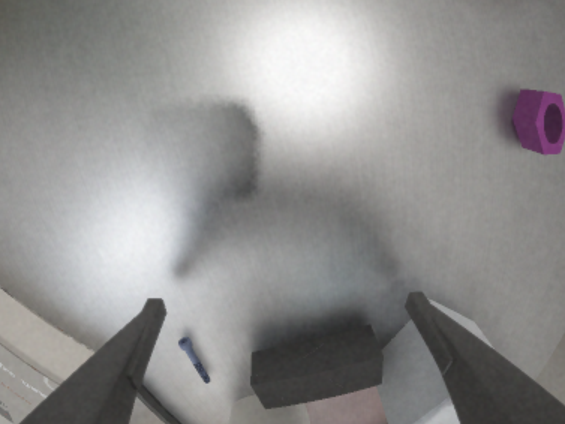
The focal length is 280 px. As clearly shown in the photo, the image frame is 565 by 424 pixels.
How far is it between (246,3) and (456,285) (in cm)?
14.2

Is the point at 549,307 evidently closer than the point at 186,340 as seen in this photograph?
No

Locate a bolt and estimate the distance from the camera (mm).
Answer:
(194, 357), 112 mm

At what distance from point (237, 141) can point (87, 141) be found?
5.4 cm

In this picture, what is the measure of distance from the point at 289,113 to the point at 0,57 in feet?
0.402

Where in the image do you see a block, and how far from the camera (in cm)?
[316, 369], 10.1 cm

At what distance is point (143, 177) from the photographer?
3.38 inches

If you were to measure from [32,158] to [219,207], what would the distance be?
81mm

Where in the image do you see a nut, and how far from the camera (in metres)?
[532, 122], 0.074 metres

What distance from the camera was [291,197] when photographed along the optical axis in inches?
3.65

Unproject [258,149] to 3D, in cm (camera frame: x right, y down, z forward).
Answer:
(-0.7, -2.0, 8.6)

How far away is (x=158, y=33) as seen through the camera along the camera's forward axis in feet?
0.228

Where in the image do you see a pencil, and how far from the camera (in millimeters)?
[165, 415], 131 millimeters

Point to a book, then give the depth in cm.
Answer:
(0, 337), 7.7 cm

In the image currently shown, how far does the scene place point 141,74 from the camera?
0.242 ft

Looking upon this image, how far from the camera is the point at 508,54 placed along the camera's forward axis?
0.248 ft

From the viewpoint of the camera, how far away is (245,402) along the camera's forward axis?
12.9 cm

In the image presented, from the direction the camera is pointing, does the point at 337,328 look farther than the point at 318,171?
Yes

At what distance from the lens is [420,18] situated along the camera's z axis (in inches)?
2.84

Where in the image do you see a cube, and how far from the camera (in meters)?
[418, 384], 0.092 meters

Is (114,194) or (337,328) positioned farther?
(337,328)

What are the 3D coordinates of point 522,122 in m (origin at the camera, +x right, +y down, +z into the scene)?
(0.097, -0.039, 0.080)

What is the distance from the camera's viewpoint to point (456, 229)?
102mm
